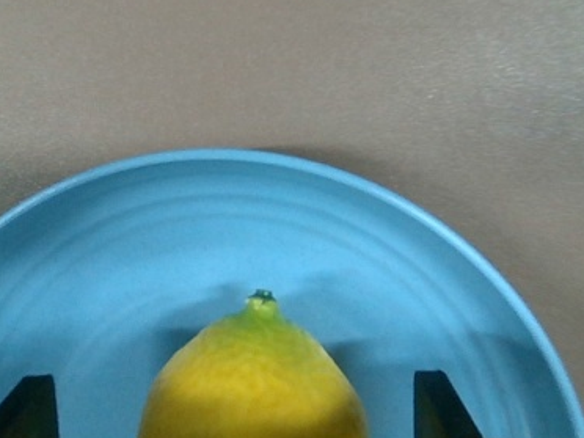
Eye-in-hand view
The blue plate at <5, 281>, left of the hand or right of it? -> left
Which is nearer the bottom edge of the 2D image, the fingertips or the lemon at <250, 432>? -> the lemon at <250, 432>
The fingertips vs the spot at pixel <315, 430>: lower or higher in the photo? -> higher
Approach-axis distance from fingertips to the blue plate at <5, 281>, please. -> about 0.8 cm
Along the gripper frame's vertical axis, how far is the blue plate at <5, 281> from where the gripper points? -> up 2.5 cm
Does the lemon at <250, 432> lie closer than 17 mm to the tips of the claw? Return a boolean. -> false
